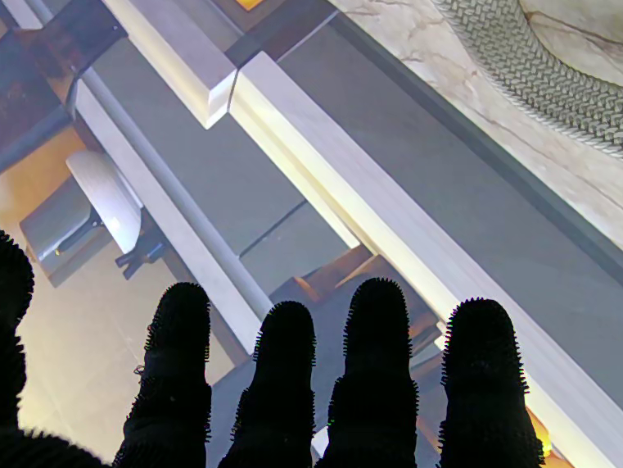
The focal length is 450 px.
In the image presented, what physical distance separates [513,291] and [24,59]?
24.31 inches

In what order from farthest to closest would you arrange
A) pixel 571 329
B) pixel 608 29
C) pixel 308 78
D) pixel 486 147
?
pixel 308 78 > pixel 486 147 > pixel 571 329 > pixel 608 29

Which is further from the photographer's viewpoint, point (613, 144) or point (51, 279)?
point (51, 279)

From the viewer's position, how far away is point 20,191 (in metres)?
0.492

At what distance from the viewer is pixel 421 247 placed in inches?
15.73

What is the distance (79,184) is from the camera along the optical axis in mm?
479

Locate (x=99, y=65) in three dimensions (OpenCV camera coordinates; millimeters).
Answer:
(-254, -200, 518)

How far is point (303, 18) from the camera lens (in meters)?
0.488

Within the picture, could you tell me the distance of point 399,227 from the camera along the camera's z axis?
407 mm

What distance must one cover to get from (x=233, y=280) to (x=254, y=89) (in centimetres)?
20.2

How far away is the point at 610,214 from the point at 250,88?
334 mm

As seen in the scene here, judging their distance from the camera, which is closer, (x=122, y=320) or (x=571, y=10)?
(x=571, y=10)

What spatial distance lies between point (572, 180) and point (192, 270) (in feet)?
1.062

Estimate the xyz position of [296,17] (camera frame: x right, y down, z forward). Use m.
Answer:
(-0.018, -0.229, 0.490)

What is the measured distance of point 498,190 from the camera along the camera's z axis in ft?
1.323

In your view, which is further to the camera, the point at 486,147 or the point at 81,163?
the point at 81,163

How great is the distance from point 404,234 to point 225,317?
0.178 m

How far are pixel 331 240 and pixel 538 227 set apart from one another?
0.167 m

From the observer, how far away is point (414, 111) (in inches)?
17.25

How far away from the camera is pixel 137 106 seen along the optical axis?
492 mm

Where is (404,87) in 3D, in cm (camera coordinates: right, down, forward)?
(8.6, -13.8, 44.6)

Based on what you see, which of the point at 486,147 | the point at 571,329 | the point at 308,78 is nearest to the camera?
the point at 571,329

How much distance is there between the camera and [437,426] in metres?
0.357
